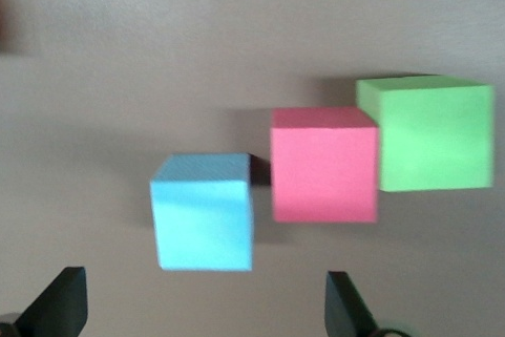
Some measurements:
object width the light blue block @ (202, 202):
2.4 inches
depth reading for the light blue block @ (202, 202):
9.9 inches
